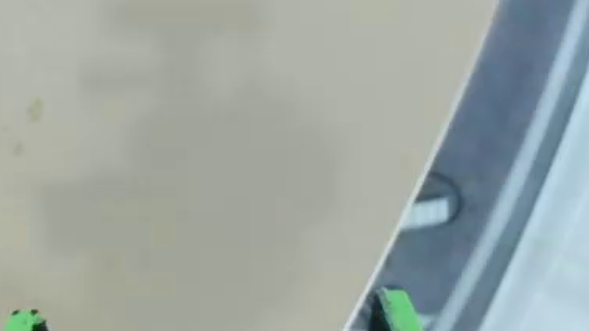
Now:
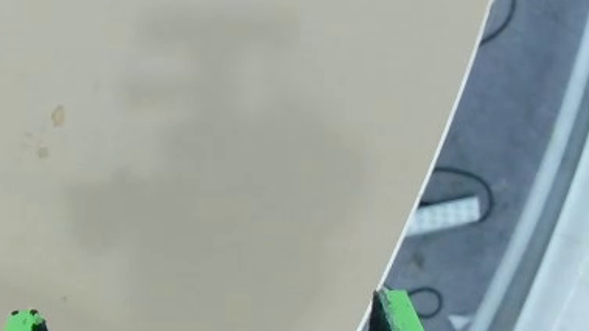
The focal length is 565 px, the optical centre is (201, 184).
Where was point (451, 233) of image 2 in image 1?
[418, 234]
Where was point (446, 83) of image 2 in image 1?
[439, 92]
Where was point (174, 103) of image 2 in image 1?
[160, 100]
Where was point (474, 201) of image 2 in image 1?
[443, 202]
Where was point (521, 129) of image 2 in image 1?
[494, 133]
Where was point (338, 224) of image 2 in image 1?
[321, 232]
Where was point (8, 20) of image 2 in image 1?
out of view
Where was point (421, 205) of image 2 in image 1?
hidden
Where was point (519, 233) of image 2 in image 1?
[487, 237]
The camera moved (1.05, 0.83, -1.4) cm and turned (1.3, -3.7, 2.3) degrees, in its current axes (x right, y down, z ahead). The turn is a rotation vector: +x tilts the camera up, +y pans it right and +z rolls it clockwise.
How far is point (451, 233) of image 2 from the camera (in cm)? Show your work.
In image 1: (418, 234)
Lens distortion: too large to triangulate
Estimated depth ≈ 126.6 cm
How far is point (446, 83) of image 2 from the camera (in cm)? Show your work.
In image 1: (439, 92)
Lens distortion: too large to triangulate
Estimated depth ≈ 32.9 cm
